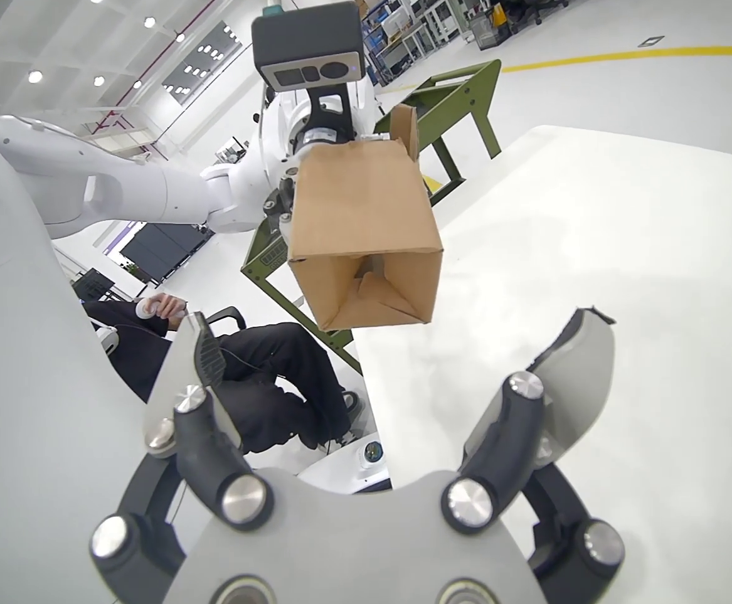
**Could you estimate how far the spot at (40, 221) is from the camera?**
About 24.1 cm

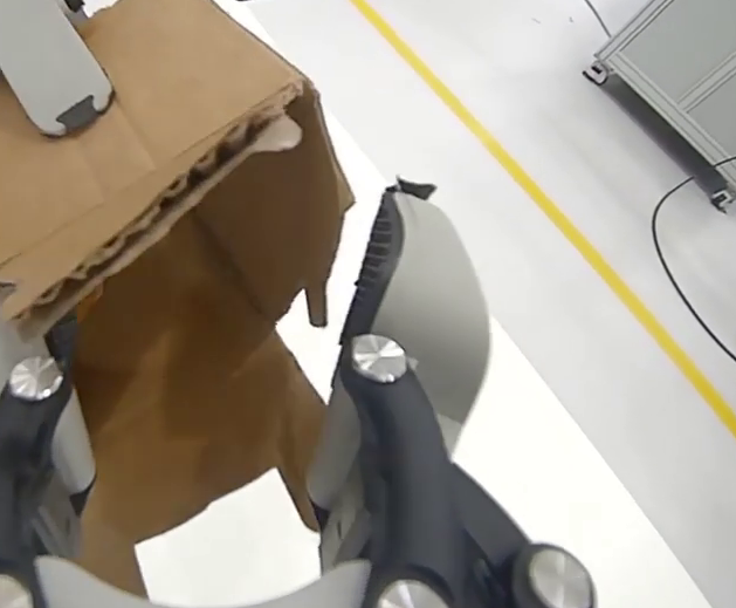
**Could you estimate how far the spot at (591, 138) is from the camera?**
About 263.1 cm

